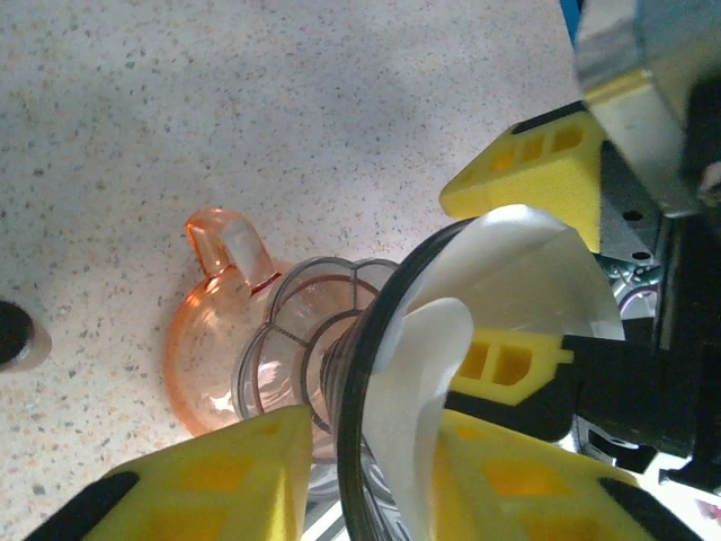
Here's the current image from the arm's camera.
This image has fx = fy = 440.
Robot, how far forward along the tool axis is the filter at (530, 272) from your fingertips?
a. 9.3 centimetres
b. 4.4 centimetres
b
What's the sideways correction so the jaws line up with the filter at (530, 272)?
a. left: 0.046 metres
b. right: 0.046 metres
b
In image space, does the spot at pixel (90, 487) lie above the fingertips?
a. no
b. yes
a
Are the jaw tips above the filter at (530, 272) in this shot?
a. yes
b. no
b
